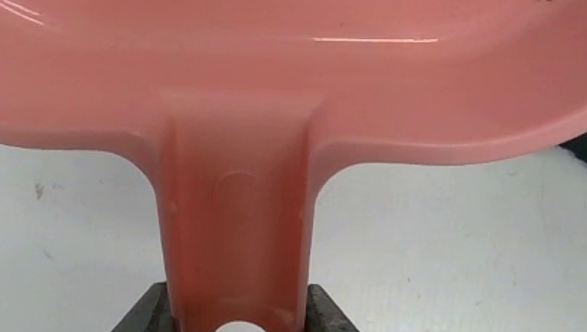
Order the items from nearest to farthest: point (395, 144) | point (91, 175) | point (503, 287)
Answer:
point (395, 144), point (503, 287), point (91, 175)

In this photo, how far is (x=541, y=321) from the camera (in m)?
0.337

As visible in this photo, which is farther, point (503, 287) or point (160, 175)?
point (503, 287)

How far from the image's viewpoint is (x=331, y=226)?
1.166ft

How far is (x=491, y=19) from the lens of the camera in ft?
0.416

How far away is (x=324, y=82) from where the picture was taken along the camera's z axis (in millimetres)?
120

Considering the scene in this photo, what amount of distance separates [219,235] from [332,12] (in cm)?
4.9

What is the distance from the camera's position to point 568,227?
35.1 cm

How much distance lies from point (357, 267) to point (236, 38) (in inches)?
9.39

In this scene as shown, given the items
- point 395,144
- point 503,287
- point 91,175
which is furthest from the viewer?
point 91,175

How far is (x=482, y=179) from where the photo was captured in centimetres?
36.0

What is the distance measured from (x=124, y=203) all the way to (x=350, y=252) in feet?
0.436

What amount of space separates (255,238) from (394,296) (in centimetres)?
24.2

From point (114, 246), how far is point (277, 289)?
0.845 ft

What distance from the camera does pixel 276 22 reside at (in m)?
0.129

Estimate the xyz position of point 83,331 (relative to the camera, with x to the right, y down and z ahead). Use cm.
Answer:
(-11.7, 9.3, 34.2)

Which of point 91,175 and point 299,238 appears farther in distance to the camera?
point 91,175

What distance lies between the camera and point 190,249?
11.7cm

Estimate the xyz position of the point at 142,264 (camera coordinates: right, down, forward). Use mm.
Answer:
(-85, 57, 353)

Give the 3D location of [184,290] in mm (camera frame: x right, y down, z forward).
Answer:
(-21, 24, 119)

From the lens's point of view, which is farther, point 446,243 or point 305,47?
point 446,243

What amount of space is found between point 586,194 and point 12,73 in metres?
0.323

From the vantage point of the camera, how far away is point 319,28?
12.9 centimetres
